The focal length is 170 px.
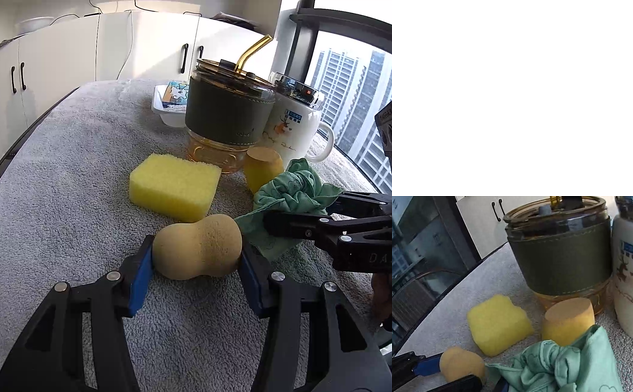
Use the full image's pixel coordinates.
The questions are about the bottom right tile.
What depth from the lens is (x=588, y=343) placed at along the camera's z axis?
0.074 m

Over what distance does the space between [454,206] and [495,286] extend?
1.103 meters

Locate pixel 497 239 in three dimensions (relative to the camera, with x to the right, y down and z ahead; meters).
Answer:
(-0.107, -0.353, 1.078)

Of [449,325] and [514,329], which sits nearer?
[514,329]

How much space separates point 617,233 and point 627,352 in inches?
3.60

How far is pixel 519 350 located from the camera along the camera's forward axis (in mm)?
158

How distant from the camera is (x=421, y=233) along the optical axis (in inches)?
63.43

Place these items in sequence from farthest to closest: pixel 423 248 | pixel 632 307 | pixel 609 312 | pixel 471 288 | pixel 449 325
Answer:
pixel 423 248
pixel 471 288
pixel 449 325
pixel 609 312
pixel 632 307

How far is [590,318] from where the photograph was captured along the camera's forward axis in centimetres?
10.7

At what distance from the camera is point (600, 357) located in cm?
6.9

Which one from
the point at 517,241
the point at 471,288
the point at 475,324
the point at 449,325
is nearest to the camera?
the point at 517,241

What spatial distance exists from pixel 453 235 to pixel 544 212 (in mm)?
1224

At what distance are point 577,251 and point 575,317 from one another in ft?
0.149

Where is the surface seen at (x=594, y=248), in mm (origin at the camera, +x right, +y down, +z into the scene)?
(55, -34, 109)

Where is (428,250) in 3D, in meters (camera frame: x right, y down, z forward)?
(-0.933, -0.516, 1.711)

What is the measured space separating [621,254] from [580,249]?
0.028 meters

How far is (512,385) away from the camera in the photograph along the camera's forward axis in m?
0.091

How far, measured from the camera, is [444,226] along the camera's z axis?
3.694 ft

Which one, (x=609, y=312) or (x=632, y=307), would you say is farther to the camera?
(x=609, y=312)

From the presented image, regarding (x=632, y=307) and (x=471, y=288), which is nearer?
(x=632, y=307)

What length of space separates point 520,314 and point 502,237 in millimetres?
959

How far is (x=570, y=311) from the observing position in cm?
11.2

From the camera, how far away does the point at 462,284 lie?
371mm
